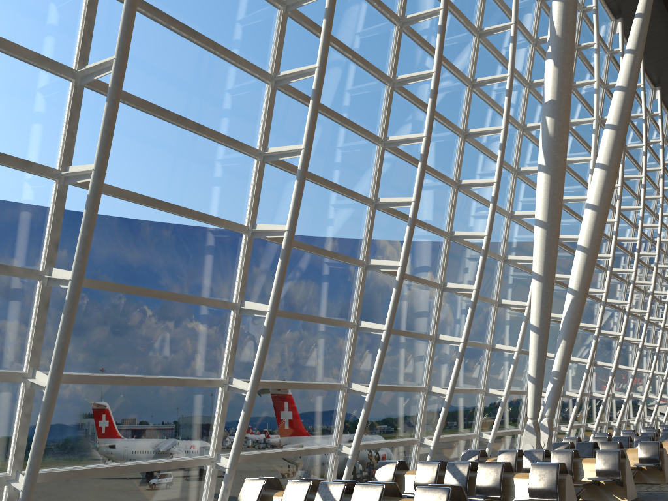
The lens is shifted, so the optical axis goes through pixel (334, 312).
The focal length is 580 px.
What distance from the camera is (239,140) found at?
811 centimetres

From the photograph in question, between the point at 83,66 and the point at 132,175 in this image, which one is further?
the point at 132,175

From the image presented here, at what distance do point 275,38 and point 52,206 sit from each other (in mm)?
4183

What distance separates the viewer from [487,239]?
38.5ft

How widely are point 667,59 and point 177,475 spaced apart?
887 inches

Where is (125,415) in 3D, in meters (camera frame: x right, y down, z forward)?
(-2.61, 1.29, 7.21)

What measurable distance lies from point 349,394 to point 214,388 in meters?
3.04

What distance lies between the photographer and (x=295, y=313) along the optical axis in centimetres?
914

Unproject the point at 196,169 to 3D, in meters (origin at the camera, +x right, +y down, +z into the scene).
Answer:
(-1.82, -1.91, 7.64)

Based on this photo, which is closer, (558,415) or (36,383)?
(36,383)

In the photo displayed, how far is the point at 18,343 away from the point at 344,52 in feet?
22.0

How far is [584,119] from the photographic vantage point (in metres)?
16.2

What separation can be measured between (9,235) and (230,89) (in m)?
3.55

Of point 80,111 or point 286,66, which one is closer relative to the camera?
point 80,111

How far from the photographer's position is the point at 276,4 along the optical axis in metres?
8.34

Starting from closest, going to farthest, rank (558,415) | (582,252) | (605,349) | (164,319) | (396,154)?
(164,319)
(396,154)
(582,252)
(558,415)
(605,349)

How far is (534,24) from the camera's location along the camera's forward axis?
47.8 feet

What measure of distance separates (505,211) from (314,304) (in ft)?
22.8

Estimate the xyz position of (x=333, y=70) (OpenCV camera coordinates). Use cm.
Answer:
(-1, -395, 937)

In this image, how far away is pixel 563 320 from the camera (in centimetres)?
1402

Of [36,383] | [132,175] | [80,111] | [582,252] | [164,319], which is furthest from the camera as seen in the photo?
[582,252]

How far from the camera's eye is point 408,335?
11.6 meters

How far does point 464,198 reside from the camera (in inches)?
505
